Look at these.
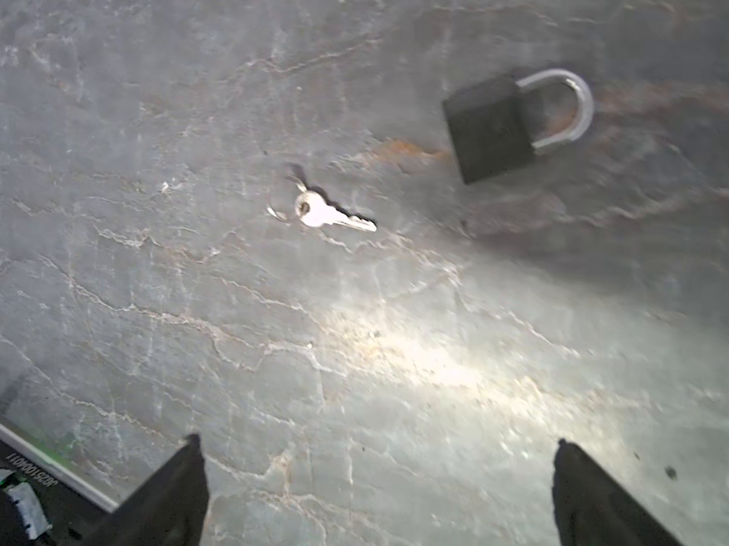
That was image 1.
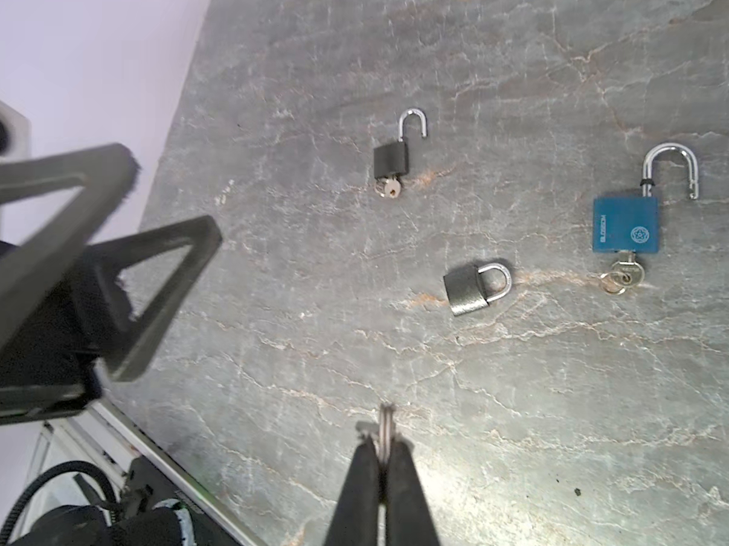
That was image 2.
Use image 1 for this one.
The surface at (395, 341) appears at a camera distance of 19.0 cm.
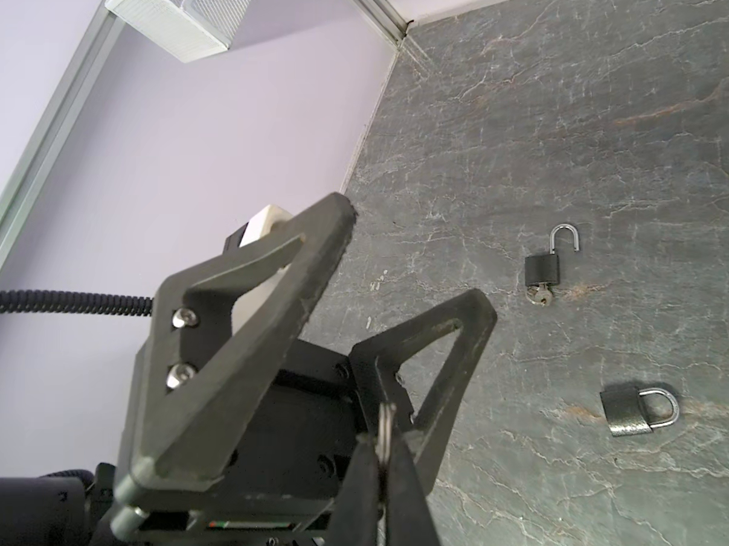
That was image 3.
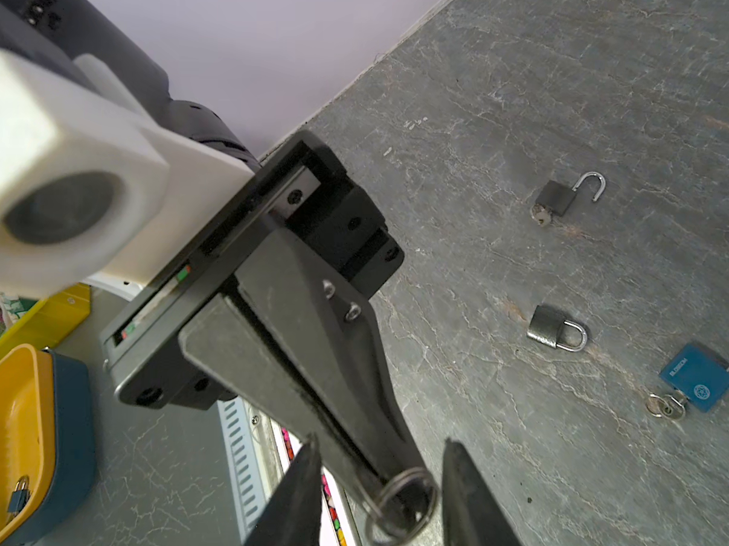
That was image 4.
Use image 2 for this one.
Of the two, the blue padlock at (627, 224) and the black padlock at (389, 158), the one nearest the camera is the blue padlock.
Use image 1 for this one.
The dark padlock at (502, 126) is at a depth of 14.4 cm.
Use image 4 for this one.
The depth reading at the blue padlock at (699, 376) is 32.4 cm.
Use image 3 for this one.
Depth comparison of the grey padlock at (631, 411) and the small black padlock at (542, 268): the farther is the small black padlock.
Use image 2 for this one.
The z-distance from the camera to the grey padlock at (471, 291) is 31.2 cm.
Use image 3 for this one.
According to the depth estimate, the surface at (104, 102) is 50.8 cm from the camera.
